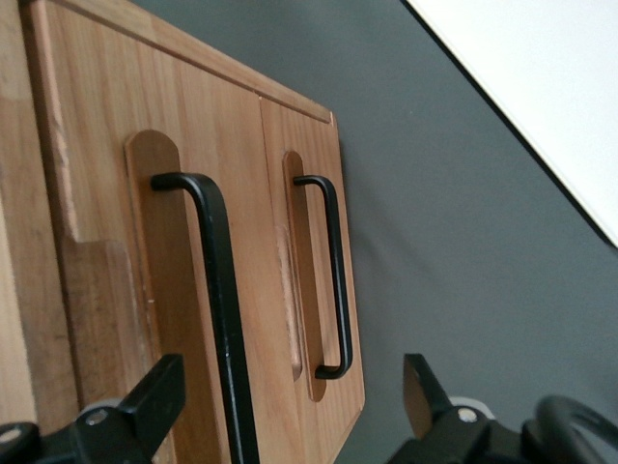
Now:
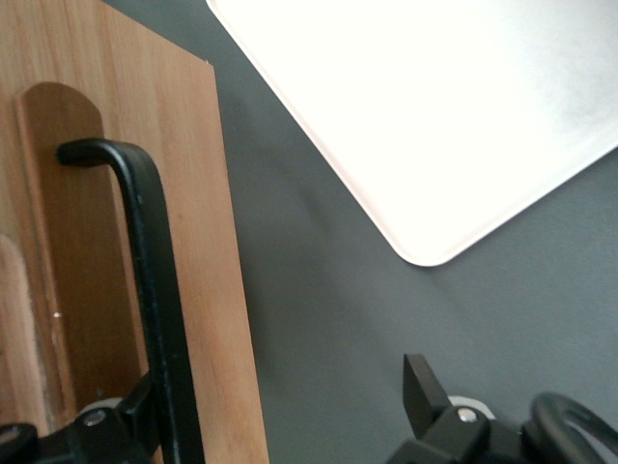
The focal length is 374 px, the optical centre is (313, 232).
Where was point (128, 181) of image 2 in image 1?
moved
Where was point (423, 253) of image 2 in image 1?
out of view
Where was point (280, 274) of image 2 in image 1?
[463, 266]
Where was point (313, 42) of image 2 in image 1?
[521, 19]
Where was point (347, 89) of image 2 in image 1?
[561, 70]
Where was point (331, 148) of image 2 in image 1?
[537, 134]
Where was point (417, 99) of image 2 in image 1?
out of view
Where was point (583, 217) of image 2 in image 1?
out of view
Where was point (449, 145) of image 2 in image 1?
out of view
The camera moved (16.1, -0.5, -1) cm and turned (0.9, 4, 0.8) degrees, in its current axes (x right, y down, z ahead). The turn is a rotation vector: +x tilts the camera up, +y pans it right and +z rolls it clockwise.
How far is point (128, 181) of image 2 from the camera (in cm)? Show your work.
Same point in image 1: it moved, so can't triangulate
Depth by eye: about 11.5 cm
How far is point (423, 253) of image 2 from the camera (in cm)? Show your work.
Same point in image 1: out of view, so can't triangulate
Depth by eye: about 33.9 cm
